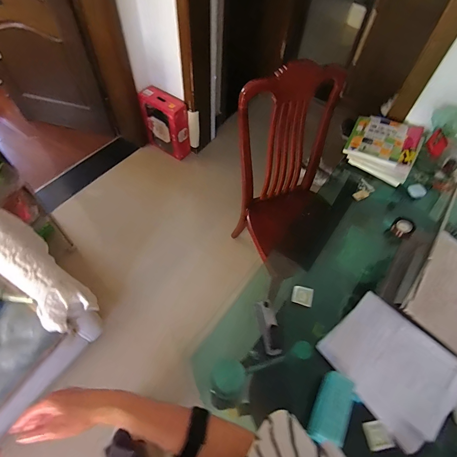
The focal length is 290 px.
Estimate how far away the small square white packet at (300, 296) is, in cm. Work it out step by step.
Edge pixels: (291, 294), (313, 298)
Actual size ≈ 6.0 cm
Size in the image = √((313 − 291)² + (298 − 294)²) = 22 px
Depth = focal length × actual size / size in the image = 290 × 6.0 / 22 = 79.1 cm
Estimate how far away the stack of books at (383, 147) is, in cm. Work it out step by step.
Edge pixels: (351, 130), (415, 159)
Actual size ≈ 26.1 cm
Size in the image = √((415 − 351)² + (159 − 130)²) = 70 px
Depth = focal length × actual size / size in the image = 290 × 26.1 / 70 = 108.1 cm
